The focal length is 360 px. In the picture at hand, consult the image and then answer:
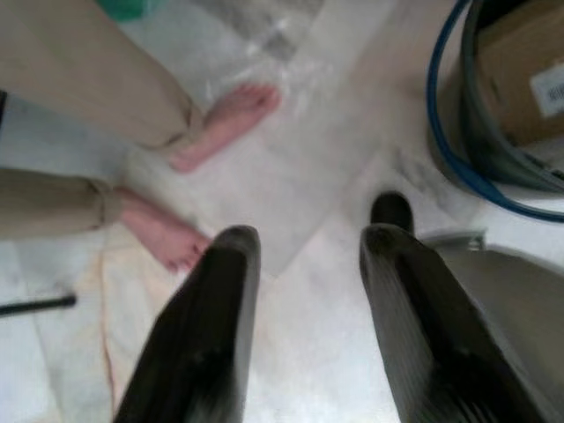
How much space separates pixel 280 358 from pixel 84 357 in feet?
1.292

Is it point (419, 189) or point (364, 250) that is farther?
point (419, 189)

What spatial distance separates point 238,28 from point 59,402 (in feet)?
2.641

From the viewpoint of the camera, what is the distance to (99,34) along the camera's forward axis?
32.6 cm

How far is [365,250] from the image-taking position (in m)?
0.093

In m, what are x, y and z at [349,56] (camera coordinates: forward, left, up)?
(0.635, -0.115, 0.269)

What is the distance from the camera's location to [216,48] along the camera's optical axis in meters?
0.682

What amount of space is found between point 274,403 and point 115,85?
547mm

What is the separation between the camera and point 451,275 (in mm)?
70

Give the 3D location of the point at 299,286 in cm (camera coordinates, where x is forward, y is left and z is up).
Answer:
(62.2, -2.5, -13.6)

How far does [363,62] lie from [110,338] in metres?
0.699

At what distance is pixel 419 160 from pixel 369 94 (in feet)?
0.473

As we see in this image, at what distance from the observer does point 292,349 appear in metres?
0.616

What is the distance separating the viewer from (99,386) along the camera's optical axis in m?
0.684

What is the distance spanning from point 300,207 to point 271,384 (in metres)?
0.312

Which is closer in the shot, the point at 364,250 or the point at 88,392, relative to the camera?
the point at 364,250

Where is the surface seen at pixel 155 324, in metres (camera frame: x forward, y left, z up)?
(0.064, 0.023, -0.021)

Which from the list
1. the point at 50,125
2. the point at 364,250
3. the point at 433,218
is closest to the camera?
the point at 364,250

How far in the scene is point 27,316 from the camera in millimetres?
727

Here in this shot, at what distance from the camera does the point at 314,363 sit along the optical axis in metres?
0.607

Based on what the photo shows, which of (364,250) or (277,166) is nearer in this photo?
(364,250)

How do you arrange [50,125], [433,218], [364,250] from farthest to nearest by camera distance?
[50,125]
[433,218]
[364,250]

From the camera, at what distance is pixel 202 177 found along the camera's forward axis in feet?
2.202
